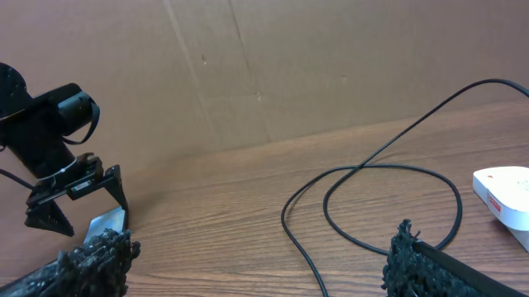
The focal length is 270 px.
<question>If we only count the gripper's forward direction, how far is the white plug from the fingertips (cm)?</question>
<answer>18.2</answer>
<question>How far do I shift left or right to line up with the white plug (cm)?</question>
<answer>26.3 right</answer>
